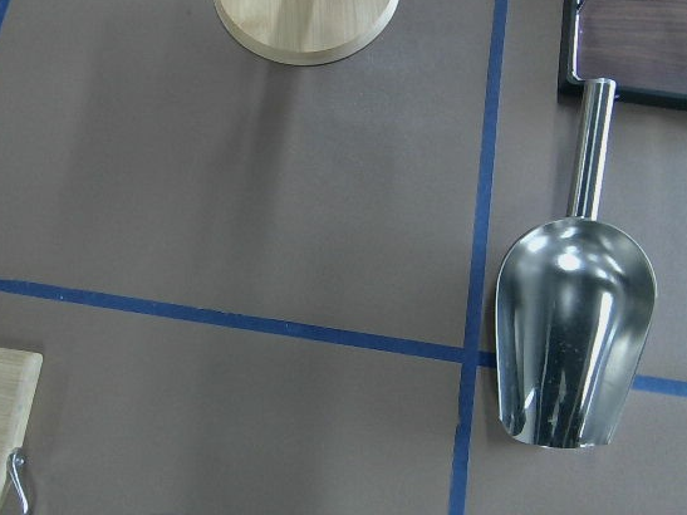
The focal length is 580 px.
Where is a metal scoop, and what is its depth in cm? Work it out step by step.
Location: (575, 283)
Edge pixels: (503, 263), (649, 263)
Apparent size = 649 - 503 = 146 px
Actual size: about 8.8 cm
Distance = focal length * actual size / apparent size = 580 * 8.8 / 146 = 35.0 cm
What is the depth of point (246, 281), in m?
0.41
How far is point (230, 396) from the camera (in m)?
0.40
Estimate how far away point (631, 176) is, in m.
0.42
